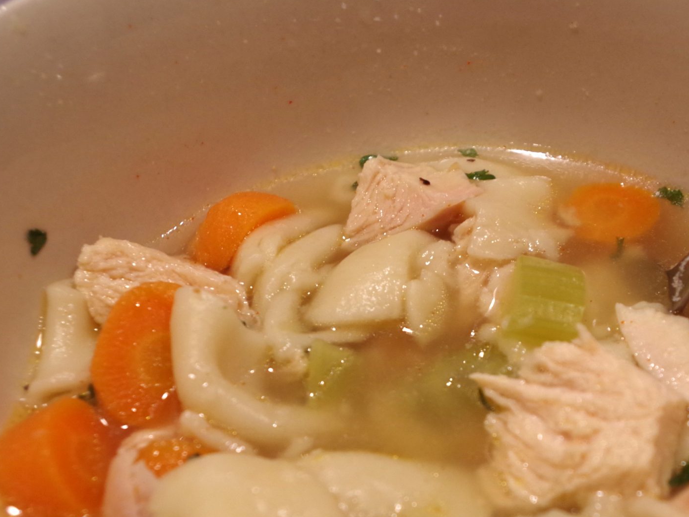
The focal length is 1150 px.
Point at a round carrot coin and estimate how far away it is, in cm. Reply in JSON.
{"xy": [138, 358], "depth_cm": 16.0}
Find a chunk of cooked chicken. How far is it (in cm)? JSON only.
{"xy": [579, 426], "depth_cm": 14.7}
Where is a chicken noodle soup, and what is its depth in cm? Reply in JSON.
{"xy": [417, 439], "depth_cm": 15.6}
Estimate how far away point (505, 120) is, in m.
0.200
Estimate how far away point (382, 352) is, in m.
0.166
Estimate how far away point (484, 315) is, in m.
0.169
